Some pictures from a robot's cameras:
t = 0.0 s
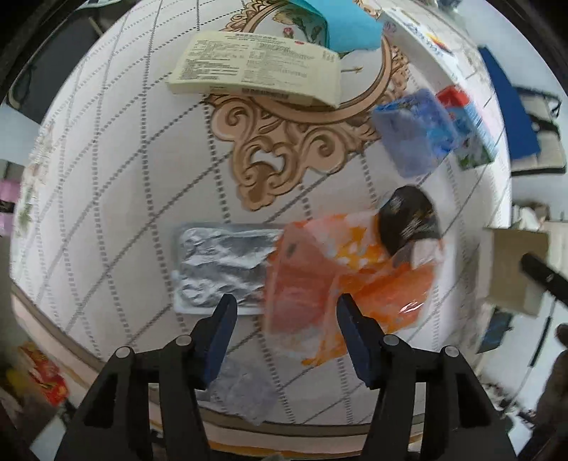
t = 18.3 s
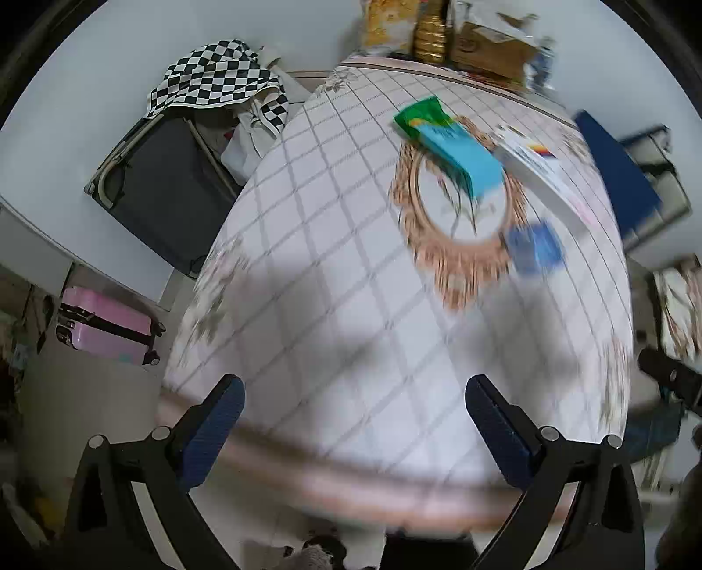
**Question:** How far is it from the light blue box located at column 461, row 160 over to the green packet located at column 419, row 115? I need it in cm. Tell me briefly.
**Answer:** Straight line: 14.2 cm.

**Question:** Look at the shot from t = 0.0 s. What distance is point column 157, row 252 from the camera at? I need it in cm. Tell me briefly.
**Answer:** Estimated at 20.0 cm.

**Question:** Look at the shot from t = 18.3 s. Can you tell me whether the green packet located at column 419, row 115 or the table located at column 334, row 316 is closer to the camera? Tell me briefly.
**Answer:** The table is nearer the lens.

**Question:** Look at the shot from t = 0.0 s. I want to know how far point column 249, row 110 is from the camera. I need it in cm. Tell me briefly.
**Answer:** About 20.7 cm.

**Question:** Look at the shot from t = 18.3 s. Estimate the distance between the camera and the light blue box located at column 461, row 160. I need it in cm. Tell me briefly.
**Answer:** 39.6 cm from the camera.

